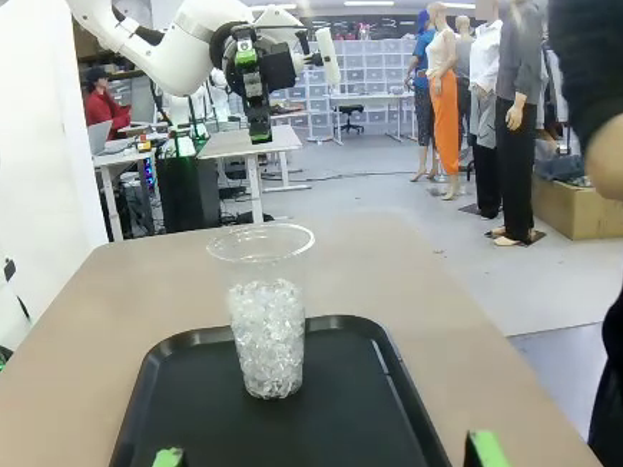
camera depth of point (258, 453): 38.1 cm
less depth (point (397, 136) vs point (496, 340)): Point (496, 340)
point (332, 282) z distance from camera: 68.8 cm
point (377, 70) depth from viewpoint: 585.7 cm
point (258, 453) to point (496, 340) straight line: 27.4 cm
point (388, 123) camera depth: 609.1 cm
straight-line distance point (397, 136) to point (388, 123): 19.2 cm
